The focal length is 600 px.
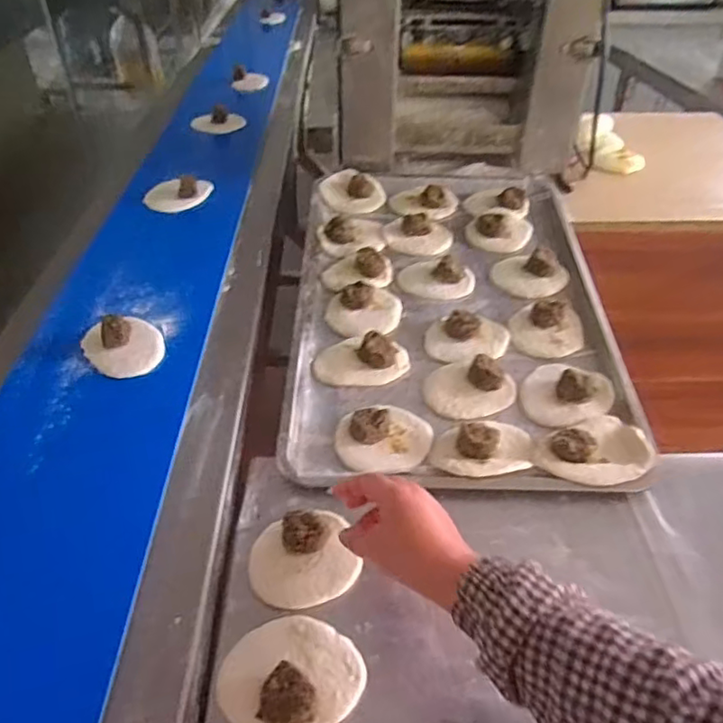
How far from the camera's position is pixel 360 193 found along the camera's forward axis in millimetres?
974

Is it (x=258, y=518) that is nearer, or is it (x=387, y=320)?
(x=258, y=518)

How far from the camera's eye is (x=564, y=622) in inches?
13.58

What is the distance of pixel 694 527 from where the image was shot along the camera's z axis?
576 mm

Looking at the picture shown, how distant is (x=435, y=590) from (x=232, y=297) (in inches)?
19.33

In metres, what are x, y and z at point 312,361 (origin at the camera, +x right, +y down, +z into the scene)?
(-0.059, -0.001, 0.722)

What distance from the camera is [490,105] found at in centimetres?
102.8

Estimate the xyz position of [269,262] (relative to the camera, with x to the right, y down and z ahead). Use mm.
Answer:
(-134, -143, 866)

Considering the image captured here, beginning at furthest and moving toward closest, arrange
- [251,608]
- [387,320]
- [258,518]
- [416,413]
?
[387,320], [416,413], [258,518], [251,608]

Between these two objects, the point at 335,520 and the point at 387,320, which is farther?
the point at 387,320

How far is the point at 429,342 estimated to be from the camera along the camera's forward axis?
750 millimetres

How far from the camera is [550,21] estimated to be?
34.84 inches

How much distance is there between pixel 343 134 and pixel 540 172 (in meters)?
0.344

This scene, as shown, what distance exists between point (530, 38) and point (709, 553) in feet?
2.596

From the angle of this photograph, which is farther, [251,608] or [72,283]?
[72,283]

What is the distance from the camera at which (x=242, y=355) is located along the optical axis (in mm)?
706

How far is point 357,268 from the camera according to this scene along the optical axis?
33.23 inches

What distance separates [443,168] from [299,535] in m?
0.786

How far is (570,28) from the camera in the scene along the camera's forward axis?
882 mm

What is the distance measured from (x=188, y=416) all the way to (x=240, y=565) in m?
0.164

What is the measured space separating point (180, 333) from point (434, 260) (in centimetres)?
37.0

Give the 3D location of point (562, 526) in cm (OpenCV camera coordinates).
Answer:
(19.2, 15.8, 57.3)

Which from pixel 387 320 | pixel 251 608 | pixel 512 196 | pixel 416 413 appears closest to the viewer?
pixel 251 608
